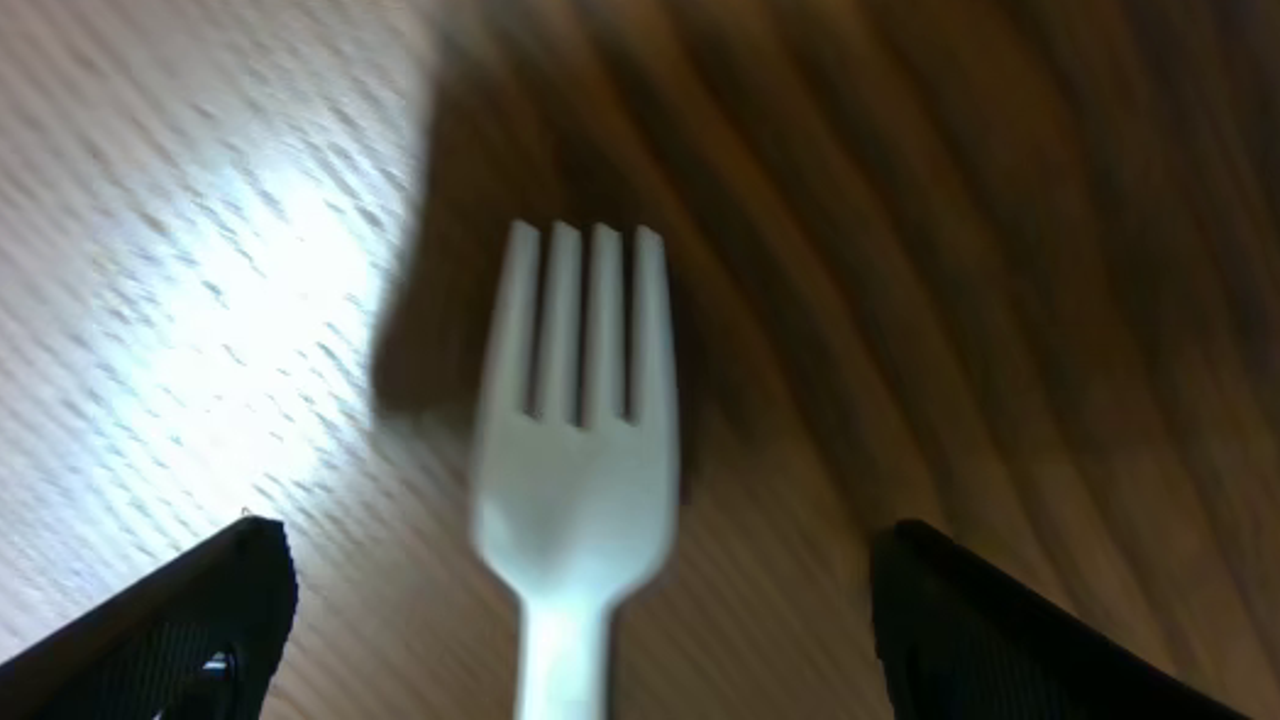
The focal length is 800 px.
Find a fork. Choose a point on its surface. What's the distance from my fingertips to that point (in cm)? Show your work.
Where the fingertips would meet: pixel (559, 562), depth ~ 9.5 cm
Fork: pixel (575, 472), depth ~ 10.5 cm
Forward = object depth - fingertip depth = 10.5 - 9.5 = 1.0 cm
Right of the fingertips ~ 0.2 cm
Down from the fingertips ~ -0.8 cm
Distance = sqrt(forward**2 + right**2 + down**2) = sqrt(1.0**2 + 0.2**2 + (-0.8)**2) = 1.3 cm
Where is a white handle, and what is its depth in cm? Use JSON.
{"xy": [565, 660], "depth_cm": 11.5}
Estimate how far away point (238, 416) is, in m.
0.115
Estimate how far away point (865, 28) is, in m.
0.093
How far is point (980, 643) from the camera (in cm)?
6.7
